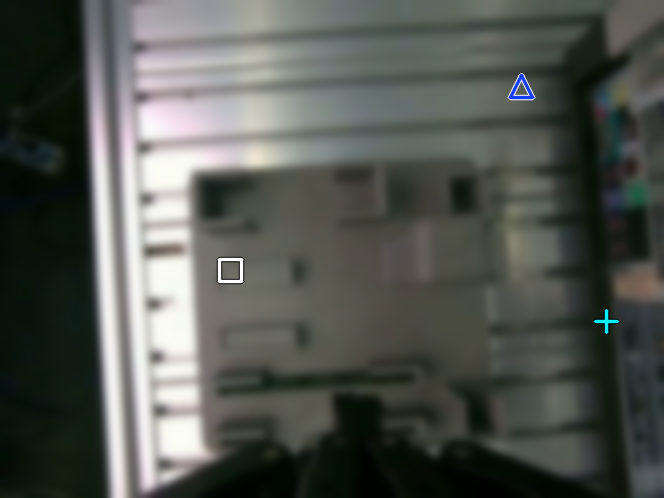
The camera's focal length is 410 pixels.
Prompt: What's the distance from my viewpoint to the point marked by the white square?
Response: Looking through the camera, the point marked by the white square is about 11.5 inches away.

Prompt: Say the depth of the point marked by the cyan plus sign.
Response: In this image, the depth of the point marked by the cyan plus sign is roughly 11.7 inches.

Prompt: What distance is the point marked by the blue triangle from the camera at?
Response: The depth of the point marked by the blue triangle is 12.6 inches.

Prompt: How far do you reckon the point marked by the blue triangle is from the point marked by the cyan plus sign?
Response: The 3D distance between the point marked by the blue triangle and the point marked by the cyan plus sign comes to 7.5 inches.

